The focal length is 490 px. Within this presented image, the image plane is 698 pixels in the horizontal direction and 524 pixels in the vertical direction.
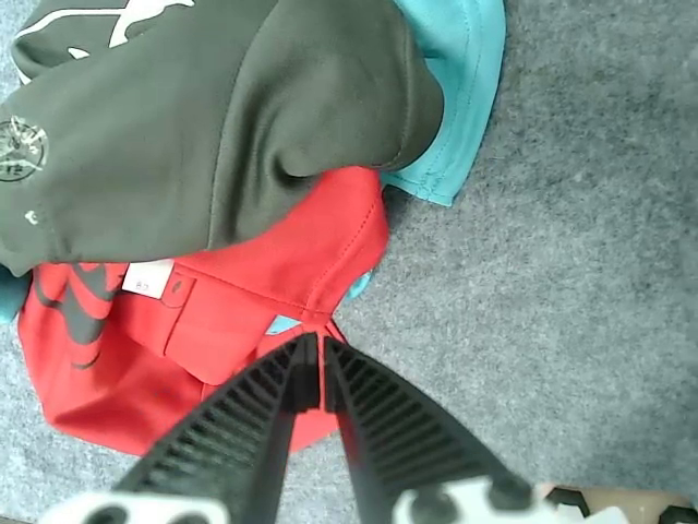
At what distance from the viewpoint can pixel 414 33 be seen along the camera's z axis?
203 millimetres

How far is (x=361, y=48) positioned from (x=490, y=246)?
0.119 m

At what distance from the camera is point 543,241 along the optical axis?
23.9 cm

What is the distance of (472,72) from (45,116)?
17.0 cm

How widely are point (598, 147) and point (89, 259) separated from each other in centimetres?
22.1

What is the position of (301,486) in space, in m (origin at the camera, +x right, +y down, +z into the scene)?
(-0.026, 0.128, 0.283)

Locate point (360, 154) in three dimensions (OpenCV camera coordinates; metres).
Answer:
(0.005, -0.037, 0.168)

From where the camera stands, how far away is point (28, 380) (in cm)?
30.7

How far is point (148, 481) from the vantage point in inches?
3.17

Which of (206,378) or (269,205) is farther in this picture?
(206,378)

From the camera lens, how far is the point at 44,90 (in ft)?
0.575

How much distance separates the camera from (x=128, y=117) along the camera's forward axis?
0.539 feet

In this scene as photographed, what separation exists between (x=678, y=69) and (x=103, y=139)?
23.8 centimetres

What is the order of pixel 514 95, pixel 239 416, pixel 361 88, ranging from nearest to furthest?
pixel 239 416, pixel 361 88, pixel 514 95

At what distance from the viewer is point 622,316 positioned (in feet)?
0.779

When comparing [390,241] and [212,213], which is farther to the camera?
[390,241]

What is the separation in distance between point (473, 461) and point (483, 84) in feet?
0.597

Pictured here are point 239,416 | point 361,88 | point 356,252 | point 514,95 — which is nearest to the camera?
point 239,416

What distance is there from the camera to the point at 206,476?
8.1cm

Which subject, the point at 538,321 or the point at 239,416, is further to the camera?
the point at 538,321

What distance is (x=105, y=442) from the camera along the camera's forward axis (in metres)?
0.243

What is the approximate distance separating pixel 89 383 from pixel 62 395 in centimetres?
1.6

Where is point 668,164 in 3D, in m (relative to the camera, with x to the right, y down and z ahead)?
(0.145, -0.045, 0.224)
